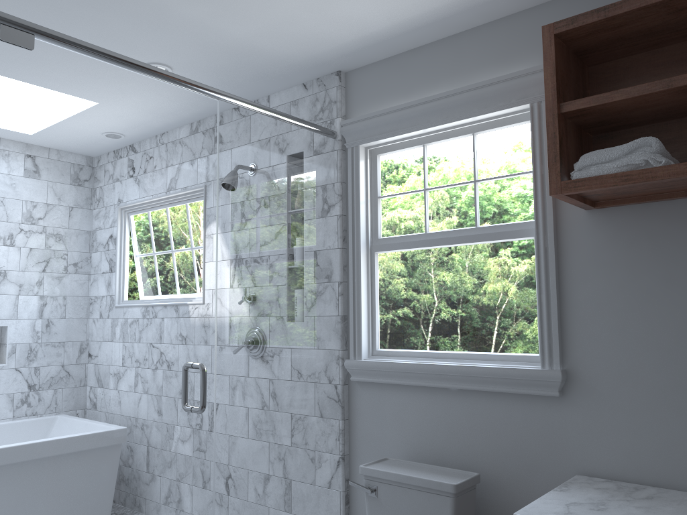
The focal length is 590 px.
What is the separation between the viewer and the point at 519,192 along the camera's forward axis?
14937mm

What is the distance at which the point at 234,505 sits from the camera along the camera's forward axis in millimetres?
4725

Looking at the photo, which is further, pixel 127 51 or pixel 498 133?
pixel 498 133

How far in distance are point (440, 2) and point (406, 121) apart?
528 millimetres

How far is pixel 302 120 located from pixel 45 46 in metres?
4.07

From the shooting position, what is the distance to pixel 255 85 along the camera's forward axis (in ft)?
10.3

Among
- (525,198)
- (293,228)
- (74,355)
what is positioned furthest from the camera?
(525,198)

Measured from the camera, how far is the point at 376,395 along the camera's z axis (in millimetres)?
2715

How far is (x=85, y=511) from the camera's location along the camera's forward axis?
4445 mm

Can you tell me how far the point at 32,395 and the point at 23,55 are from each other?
10.2 ft

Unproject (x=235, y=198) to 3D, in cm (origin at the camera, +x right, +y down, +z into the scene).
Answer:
(-114, -62, 625)

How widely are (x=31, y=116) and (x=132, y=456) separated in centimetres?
374

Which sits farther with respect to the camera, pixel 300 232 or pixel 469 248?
pixel 469 248

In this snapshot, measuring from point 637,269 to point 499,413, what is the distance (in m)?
0.75

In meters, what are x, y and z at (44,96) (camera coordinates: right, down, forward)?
(-3.19, -1.71, 6.35)

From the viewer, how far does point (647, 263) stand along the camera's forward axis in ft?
6.65

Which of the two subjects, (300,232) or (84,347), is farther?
(300,232)

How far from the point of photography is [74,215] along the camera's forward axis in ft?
20.6

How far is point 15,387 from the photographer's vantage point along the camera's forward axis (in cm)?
514

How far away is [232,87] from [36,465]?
3.14 m

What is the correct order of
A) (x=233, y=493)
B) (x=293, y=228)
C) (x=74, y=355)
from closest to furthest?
(x=233, y=493)
(x=74, y=355)
(x=293, y=228)

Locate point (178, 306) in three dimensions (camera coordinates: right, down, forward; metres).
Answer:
(-1.55, 0.46, 5.59)

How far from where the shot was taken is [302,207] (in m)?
6.42
